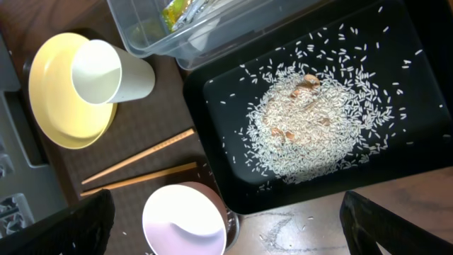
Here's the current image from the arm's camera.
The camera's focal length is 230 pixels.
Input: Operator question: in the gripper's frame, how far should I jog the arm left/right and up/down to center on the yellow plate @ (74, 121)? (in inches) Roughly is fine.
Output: left by 10 inches, then down by 3 inches
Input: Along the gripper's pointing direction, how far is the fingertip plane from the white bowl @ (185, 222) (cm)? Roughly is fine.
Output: 18 centimetres
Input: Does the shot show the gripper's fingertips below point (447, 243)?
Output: no
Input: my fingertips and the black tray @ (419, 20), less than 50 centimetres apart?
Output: yes
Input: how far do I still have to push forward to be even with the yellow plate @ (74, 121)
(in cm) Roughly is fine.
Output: 29 centimetres
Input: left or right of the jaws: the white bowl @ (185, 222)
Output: left
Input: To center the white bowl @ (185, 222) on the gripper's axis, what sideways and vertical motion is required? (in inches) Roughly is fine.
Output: left by 2 inches, then down by 8 inches
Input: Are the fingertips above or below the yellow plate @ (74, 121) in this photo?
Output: below
